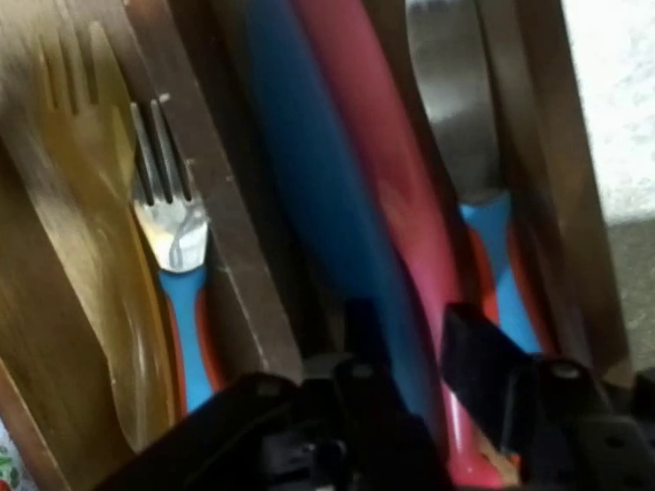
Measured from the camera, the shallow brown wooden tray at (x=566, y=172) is 13.5 centimeters away.
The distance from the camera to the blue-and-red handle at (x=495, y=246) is 16.9 centimeters.
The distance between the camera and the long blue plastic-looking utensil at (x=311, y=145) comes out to 15.4 centimeters.
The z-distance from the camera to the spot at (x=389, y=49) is 16.1 centimeters.
